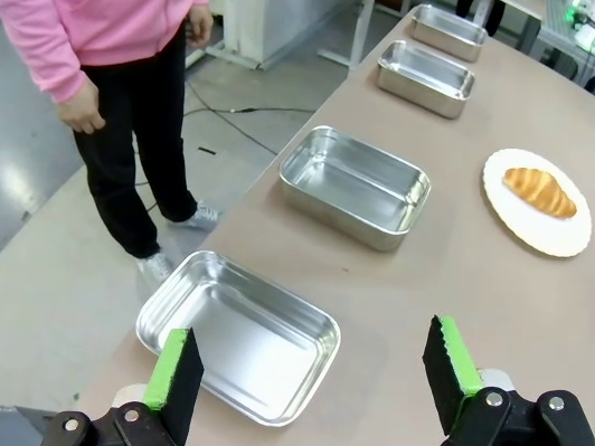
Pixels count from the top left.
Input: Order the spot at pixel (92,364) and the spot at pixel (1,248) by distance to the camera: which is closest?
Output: Pretty sure it's the spot at pixel (92,364).
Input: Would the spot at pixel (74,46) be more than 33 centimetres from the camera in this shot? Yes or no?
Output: yes
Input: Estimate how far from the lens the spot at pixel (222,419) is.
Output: Roughly 37.8 centimetres.
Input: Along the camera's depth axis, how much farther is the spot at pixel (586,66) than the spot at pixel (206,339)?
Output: Roughly 98.5 centimetres farther from the camera.
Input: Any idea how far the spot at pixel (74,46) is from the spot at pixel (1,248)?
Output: I'd say 121.0 centimetres.
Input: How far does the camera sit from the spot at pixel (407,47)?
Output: Its depth is about 77.5 centimetres.
